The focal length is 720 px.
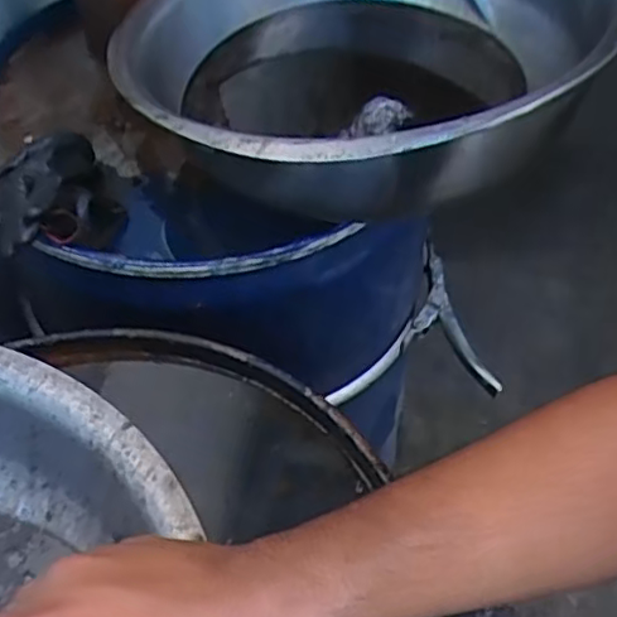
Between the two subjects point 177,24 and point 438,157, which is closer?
point 438,157

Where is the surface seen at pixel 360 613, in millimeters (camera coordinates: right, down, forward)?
(23, 133, 307)

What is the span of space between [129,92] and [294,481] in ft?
1.252

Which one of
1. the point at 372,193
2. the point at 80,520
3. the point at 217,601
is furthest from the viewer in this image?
the point at 372,193

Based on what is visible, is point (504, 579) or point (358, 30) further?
point (358, 30)

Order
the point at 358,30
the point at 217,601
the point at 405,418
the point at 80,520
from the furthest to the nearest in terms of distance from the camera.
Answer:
the point at 405,418 > the point at 358,30 > the point at 80,520 > the point at 217,601

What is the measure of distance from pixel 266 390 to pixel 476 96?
54.0 cm

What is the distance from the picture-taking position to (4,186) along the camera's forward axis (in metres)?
0.737

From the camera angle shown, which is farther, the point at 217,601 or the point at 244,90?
the point at 244,90

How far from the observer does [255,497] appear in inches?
23.75

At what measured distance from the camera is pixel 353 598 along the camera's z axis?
30.6cm

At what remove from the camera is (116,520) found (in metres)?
0.522

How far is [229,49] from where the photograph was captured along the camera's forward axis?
914 millimetres

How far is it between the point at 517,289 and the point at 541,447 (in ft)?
4.508

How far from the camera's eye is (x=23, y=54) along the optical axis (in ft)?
3.220

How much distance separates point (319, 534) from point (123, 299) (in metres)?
0.483

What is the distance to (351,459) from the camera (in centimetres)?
58.9

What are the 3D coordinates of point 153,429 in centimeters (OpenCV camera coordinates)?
(-13.7, 10.8, 64.3)

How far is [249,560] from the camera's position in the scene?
32.3cm

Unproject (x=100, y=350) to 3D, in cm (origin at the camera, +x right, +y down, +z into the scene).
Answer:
(-19.3, 3.9, 67.8)

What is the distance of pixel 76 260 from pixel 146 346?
12.4 cm

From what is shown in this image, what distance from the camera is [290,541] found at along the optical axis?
32.7 cm

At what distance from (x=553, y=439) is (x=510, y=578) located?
68mm
